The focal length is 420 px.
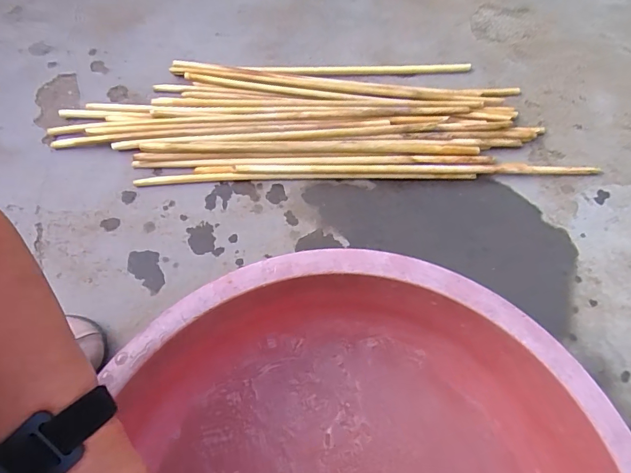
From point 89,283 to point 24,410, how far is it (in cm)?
33.0

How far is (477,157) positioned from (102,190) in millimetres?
530

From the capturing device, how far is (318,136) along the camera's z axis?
61.7cm

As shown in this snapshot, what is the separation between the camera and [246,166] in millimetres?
606

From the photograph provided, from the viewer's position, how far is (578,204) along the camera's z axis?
1.904 feet

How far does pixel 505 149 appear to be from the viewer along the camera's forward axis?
0.612 m

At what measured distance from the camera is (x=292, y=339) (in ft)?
1.556

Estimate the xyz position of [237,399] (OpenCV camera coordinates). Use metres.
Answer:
(-0.084, 0.174, 0.455)

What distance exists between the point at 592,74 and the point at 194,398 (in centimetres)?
71.0

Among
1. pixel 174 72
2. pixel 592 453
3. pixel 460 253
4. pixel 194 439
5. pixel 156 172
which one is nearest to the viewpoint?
pixel 592 453

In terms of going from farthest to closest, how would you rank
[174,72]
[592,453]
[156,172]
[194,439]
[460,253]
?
1. [174,72]
2. [156,172]
3. [460,253]
4. [194,439]
5. [592,453]

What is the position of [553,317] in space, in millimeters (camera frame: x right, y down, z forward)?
(294, 101, 524)

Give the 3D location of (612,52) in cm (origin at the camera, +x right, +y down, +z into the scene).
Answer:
(45.3, -28.2, 64.8)

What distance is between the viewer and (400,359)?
474 millimetres

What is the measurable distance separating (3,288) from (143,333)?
0.167 m

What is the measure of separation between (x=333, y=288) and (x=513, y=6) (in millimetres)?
605

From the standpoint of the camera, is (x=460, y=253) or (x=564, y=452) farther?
(x=460, y=253)

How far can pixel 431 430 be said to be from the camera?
44.5 centimetres

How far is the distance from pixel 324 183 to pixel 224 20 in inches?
15.12

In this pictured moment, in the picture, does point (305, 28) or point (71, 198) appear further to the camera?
point (305, 28)

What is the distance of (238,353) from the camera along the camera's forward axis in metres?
0.457

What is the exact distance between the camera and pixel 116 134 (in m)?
0.634

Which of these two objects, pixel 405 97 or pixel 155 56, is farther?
pixel 155 56
